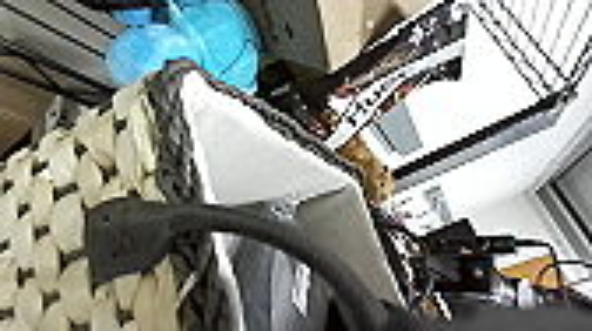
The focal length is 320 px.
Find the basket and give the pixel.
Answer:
[54,230]

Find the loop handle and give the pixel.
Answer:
(177,223)

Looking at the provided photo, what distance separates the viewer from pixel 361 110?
454 mm

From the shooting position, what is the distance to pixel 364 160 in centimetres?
63.5
